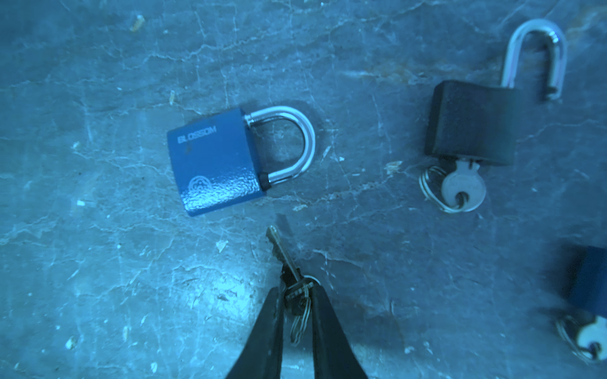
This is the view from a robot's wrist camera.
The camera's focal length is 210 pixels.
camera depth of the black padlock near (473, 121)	3.3 in
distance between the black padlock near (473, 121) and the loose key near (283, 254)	3.7 in
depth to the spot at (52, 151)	4.4 in
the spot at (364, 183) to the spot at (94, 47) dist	5.9 in
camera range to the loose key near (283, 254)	4.0 in
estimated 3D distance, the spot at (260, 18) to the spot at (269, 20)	0.2 in
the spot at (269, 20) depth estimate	4.0 in
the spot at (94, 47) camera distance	4.3 in
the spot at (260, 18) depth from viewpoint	4.0 in
